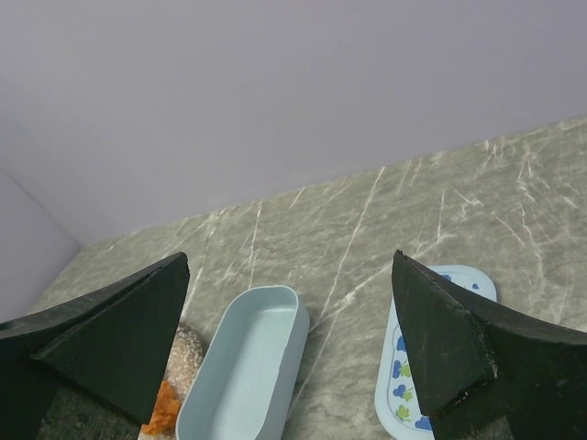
What's the camera depth reading for the spot at pixel (350,203)? [centimeters] Roughly is fine. Answer: 57 centimeters
What's the camera depth reading for the spot at pixel (278,258)? [centimeters] Roughly is fine. Answer: 55 centimeters
What's the camera depth reading for the spot at pixel (148,85)? [centimeters] Roughly is fine. Answer: 61 centimeters
What's the camera depth reading for the spot at pixel (159,106)? [centimeters] Roughly is fine. Answer: 63 centimeters
What's the camera depth reading for the spot at pixel (145,243)? [centimeters] Roughly is fine. Answer: 78 centimeters
What's the camera depth reading for the spot at pixel (399,267)? [centimeters] Roughly is fine. Answer: 14 centimeters
Is the spot at pixel (127,176) at less than 150 centimeters from the camera? Answer: Yep
